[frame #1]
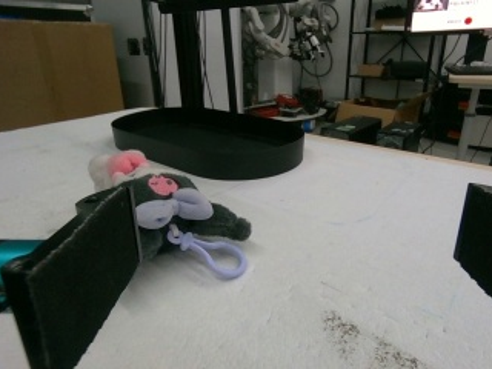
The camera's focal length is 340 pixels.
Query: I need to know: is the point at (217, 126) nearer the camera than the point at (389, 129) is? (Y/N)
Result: Y.
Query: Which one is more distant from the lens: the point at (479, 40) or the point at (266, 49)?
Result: The point at (266, 49).
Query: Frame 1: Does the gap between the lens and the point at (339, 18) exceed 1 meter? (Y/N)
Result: Y.
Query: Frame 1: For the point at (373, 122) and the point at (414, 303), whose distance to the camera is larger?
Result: The point at (373, 122).
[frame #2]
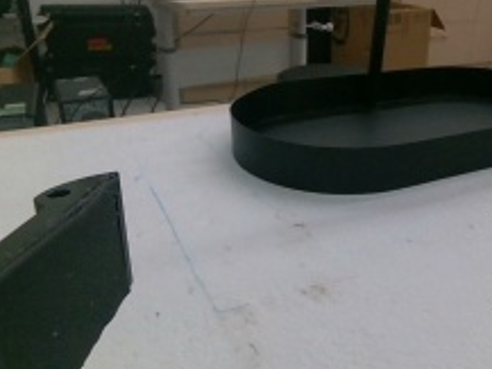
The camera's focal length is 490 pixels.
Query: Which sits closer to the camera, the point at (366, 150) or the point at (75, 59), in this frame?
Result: The point at (366, 150).
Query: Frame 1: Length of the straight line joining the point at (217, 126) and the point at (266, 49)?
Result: ~2.70 meters.
